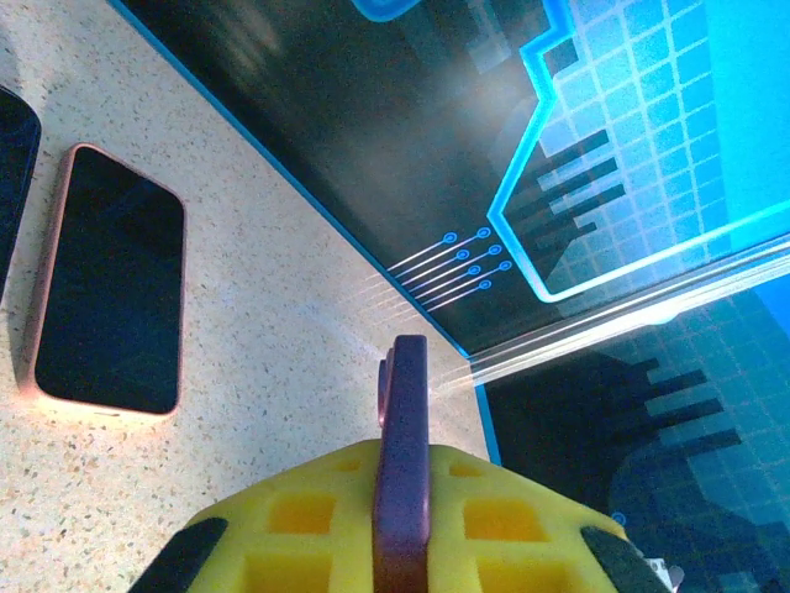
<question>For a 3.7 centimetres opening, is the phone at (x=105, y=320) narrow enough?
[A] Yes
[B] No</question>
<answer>B</answer>
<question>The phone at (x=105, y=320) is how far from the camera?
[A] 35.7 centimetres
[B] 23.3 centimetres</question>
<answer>B</answer>
